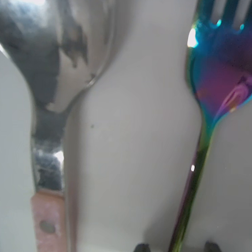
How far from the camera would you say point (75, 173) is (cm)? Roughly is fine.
approximately 9 centimetres
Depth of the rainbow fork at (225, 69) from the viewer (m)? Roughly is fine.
approximately 0.06 metres
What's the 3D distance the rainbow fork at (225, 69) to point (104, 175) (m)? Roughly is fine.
approximately 0.05 metres
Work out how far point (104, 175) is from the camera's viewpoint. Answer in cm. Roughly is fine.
approximately 9 centimetres
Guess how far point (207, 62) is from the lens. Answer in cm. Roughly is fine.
approximately 6 centimetres
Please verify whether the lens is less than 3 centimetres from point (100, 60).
no
